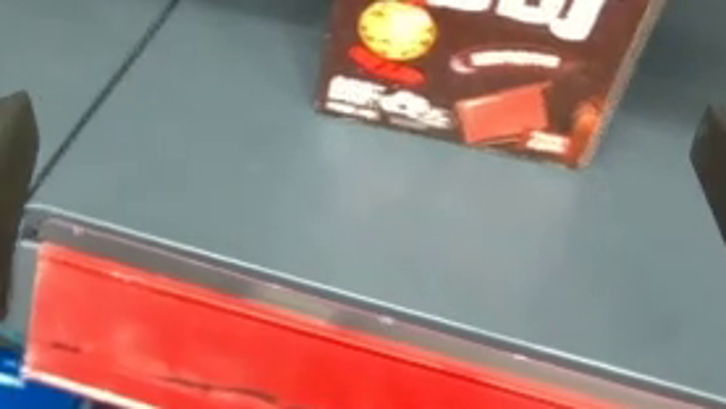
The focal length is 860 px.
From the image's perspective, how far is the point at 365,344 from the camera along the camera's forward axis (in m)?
0.227

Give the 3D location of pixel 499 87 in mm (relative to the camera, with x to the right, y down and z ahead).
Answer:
(42, -36, 266)

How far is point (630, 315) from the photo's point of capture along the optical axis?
0.243m

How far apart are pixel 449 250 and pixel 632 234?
0.060m

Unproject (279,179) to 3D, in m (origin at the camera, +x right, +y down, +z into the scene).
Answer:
(-0.025, -0.008, 0.258)

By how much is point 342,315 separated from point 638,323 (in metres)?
0.082

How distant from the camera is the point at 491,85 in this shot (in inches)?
10.44

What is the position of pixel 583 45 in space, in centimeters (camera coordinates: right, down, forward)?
(6.5, -4.7, 25.4)

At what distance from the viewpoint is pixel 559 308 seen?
9.47 inches

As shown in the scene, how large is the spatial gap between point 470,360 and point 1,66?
0.178m

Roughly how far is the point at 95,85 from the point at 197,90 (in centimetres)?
3.4

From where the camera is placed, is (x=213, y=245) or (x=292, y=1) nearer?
(x=213, y=245)

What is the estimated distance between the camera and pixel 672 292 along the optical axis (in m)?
0.253

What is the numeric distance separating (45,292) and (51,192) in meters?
0.028

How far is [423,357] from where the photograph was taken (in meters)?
0.227

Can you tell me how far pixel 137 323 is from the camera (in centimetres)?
23.3

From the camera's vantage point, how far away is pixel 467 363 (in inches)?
8.98

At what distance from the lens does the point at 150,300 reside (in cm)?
23.1

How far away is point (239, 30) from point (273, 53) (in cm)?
1.9

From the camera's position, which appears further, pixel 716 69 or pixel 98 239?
pixel 716 69

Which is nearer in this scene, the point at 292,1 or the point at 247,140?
the point at 247,140
